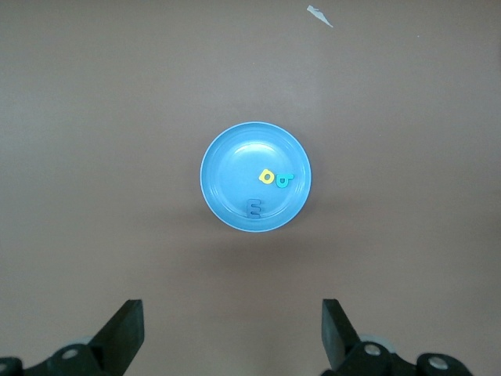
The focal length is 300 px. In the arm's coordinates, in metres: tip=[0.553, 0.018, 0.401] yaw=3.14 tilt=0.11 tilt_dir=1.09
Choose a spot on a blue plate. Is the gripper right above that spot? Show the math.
Blue plate: pixel (254, 171)
Where the gripper would land: (258, 184)
Error right in the picture: about -0.006 m
Error up in the picture: about 0.023 m
Picture right, in the arm's axes = (cos(yaw), sin(yaw)) = (cos(3.14), sin(3.14)) = (-1.000, 0.002)
Picture up, in the arm's axes = (-sin(yaw), cos(yaw)) = (-0.002, -1.000)
Move = error right * picture right + error up * picture up = -0.006 * (-1.000, 0.002) + 0.023 * (-0.002, -1.000) = (0.006, -0.023) m
Goal = tip + move = (0.553, 0.018) + (0.006, -0.023) = (0.559, -0.005) m
Length of the move = sqrt(0.006^2 + (-0.023)^2) = 0.024 m
Lined up (within 0.02 m)? 0.024 >= 0.02, so no
